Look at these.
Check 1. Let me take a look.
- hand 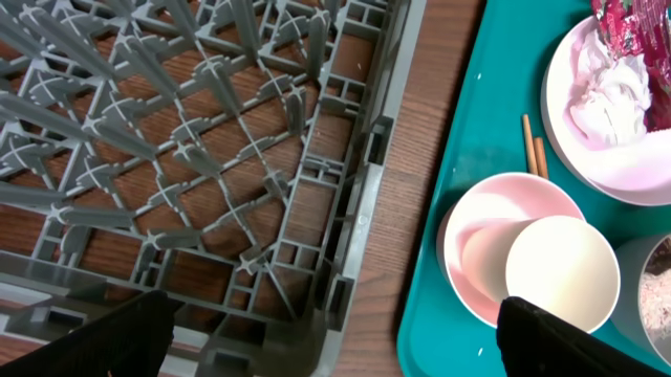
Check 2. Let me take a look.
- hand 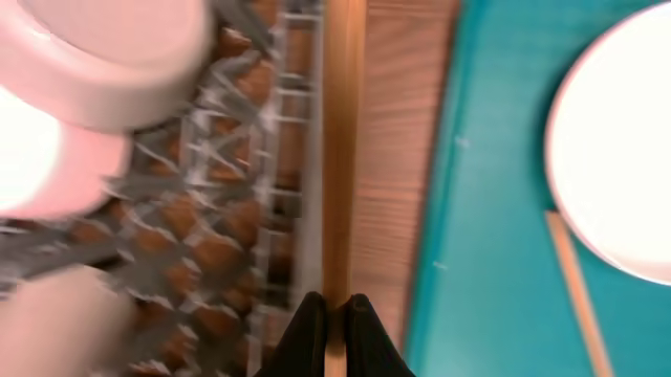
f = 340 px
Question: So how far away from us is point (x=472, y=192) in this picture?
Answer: 9.9 inches

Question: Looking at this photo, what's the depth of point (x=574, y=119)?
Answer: 9.0 inches

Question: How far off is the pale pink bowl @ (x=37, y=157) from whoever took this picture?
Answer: 7.2 inches

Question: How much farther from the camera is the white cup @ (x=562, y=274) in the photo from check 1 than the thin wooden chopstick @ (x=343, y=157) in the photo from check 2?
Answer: 5.6 inches

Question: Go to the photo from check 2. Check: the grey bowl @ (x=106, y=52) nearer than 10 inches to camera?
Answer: Yes

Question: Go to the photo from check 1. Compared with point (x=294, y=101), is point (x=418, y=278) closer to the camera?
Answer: No

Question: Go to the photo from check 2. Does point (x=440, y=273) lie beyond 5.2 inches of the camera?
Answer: Yes

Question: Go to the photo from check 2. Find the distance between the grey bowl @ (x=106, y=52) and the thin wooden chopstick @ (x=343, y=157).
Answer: 5.8 inches

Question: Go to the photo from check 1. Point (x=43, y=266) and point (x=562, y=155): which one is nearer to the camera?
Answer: Point (x=43, y=266)

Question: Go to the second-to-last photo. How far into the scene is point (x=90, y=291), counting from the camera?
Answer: 8.9 inches

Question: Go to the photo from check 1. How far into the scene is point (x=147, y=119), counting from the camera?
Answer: 10.9 inches

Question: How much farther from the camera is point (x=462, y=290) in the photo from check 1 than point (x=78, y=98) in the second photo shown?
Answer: 3.9 inches

